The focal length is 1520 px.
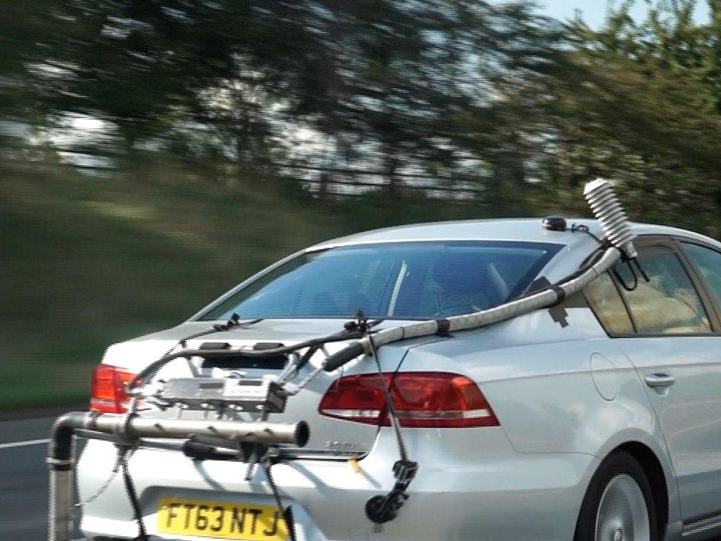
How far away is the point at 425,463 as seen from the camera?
4700 mm

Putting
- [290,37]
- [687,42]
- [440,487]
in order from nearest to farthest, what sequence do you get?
[440,487] → [290,37] → [687,42]

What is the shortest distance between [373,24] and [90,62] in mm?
6513

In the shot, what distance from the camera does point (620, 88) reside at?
3529 centimetres

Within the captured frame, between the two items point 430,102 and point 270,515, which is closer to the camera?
point 270,515

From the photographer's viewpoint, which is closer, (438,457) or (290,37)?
(438,457)

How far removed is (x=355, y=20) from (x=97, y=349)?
42.8ft

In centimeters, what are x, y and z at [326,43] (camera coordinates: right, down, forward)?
(-65, -434, 2920)

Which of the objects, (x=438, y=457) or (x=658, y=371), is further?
(x=658, y=371)

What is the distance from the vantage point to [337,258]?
6026mm

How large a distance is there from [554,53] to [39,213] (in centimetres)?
1461

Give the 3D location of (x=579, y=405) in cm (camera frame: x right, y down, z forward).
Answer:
(74, 46, 515)

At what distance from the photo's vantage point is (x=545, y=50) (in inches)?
1282

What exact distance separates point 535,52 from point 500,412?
28185 mm

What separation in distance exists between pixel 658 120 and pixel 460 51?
7.47 meters

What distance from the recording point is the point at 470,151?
103 feet

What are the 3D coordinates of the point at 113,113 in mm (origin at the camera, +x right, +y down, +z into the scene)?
(-4187, -2659, 25832)

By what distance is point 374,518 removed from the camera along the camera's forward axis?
4.65 meters

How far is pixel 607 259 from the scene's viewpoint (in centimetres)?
578

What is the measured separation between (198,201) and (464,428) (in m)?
20.9

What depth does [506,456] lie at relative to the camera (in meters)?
4.85

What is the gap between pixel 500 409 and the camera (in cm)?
485

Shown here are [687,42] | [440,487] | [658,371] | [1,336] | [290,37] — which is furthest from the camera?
[687,42]
